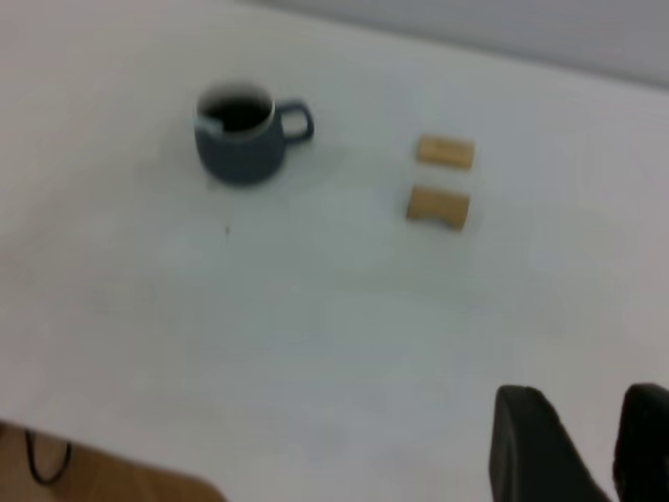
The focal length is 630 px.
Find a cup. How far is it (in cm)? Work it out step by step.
Location: (241, 146)
Edge pixels: (254, 86), (254, 183)
Apparent size = 183 - 86 = 97 px
Physical size ≈ 10.0 cm
Distance from the camera = focal length * physical size / apparent size = 630 * 10.0 / 97 = 64.9 cm
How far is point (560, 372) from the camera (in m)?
0.59
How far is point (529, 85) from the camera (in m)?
0.77
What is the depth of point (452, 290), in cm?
63.4
